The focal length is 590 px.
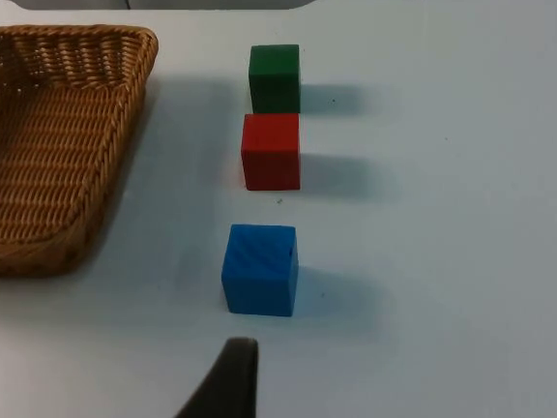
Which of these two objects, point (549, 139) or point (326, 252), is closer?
point (326, 252)

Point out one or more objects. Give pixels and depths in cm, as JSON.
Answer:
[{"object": "blue cube", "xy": [259, 269], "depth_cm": 41.4}]

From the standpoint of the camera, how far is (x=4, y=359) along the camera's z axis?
437mm

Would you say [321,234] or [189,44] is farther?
[189,44]

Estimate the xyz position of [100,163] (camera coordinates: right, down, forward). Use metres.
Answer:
(-0.149, -0.038, 0.498)

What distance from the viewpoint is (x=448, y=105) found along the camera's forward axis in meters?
0.60

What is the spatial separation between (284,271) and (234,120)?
9.70 inches

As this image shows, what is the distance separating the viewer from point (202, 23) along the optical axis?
0.74 meters

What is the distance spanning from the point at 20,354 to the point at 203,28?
455 mm

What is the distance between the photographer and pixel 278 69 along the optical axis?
1.904 ft

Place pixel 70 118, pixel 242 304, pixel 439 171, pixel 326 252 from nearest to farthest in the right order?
1. pixel 242 304
2. pixel 326 252
3. pixel 439 171
4. pixel 70 118

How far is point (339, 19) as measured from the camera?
2.390 ft

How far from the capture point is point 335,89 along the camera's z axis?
0.64 metres

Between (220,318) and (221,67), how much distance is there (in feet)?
1.10

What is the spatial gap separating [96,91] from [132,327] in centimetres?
30.3

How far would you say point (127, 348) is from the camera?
1.432ft

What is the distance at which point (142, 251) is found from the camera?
50.0 cm

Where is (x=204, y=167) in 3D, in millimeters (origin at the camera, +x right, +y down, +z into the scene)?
(-71, -39, 565)
